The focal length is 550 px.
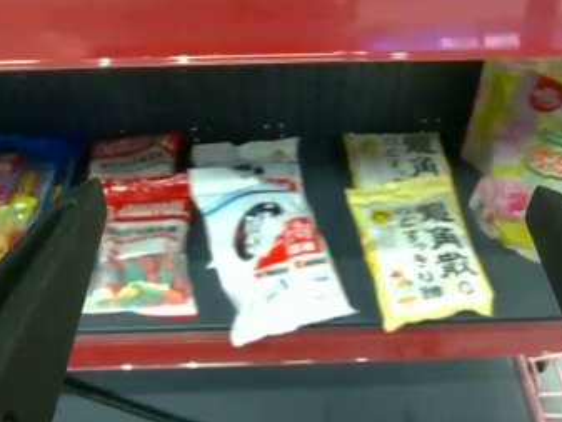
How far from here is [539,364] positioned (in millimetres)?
962

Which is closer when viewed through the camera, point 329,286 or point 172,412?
point 329,286

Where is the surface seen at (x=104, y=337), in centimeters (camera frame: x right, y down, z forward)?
(-17.9, 12.9, 55.6)

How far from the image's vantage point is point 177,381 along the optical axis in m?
0.90

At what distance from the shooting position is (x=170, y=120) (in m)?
0.70

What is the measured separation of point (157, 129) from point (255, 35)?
465 millimetres

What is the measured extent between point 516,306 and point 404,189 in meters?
0.18

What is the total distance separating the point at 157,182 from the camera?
2.081 feet

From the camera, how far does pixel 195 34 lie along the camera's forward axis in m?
0.26

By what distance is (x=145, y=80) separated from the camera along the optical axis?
65.2cm

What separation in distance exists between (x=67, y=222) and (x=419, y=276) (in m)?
0.51

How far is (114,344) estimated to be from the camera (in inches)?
21.82

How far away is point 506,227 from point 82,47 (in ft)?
1.65

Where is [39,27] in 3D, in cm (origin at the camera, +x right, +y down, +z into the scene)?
(-11.4, -8.6, 26.0)

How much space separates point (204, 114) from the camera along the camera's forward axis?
69.2 cm

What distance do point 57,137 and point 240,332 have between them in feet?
1.15

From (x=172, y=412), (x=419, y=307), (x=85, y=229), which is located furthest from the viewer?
(x=172, y=412)

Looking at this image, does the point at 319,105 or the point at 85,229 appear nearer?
the point at 85,229

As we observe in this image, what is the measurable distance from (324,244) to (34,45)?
1.251ft

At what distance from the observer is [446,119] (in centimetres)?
71.2

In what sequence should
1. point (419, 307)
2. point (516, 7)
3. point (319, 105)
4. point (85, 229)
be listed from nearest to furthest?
1. point (85, 229)
2. point (516, 7)
3. point (419, 307)
4. point (319, 105)

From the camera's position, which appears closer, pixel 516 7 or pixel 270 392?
pixel 516 7

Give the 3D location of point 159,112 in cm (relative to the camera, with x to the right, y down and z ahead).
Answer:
(-15.1, -12.1, 68.6)
